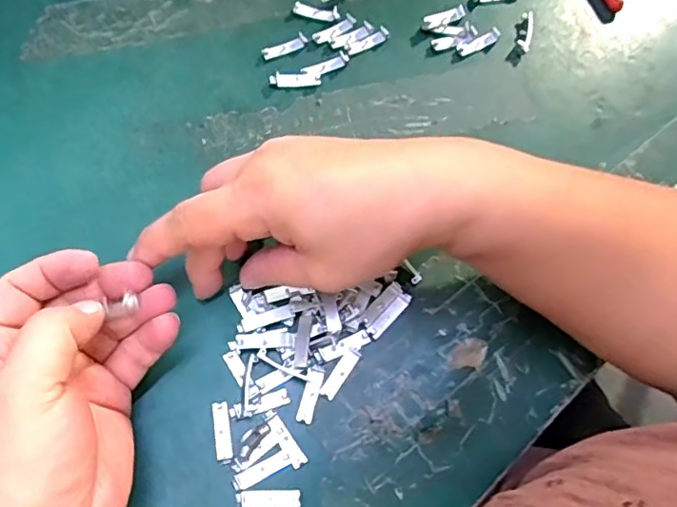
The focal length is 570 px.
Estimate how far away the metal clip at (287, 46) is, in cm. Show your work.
Edges: (263, 57), (307, 38)
Real span ≈ 3.0 cm
Span in the image = √((307 - 263)² + (57 - 38)²) = 48 px
Depth = focal length × real span / span in the image = 570 × 3.0 / 48 = 35.6 cm
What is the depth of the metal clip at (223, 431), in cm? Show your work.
Edges: (219, 402), (225, 461)
Real span ≈ 2.8 cm
Span in the image = √((225 - 219)² + (461 - 402)²) = 59 px
Depth = focal length × real span / span in the image = 570 × 2.8 / 59 = 27.1 cm
